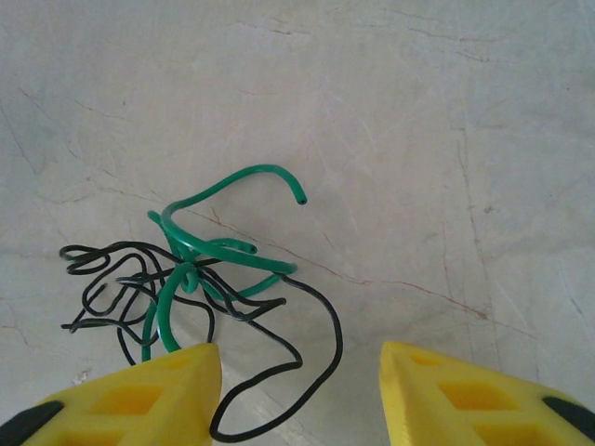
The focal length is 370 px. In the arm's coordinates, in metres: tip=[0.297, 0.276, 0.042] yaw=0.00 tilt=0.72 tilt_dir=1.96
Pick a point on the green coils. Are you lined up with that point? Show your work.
Green coils: at (209, 245)
Spot straight below the gripper: (327, 347)
Gap right in the picture ~ -0.032 m
Gap up in the picture ~ 0.032 m
Picture right, in the arm's axes = (cos(yaw), sin(yaw)) = (cos(0.00), sin(0.00)) = (1.000, 0.000)
Picture up, in the arm's axes = (-sin(yaw), cos(yaw)) = (0.000, 1.000)
Move = gap right * picture right + gap up * picture up = -0.032 * (1.000, 0.000) + 0.032 * (0.000, 1.000) = (-0.032, 0.032) m
Target = tip + move = (0.297, 0.276) + (-0.032, 0.032) = (0.265, 0.308) m
Distance to move = sqrt((-0.032)**2 + 0.032**2) = 0.045 m
Lined up (within 0.02 m)? 0.045 >= 0.02, so no
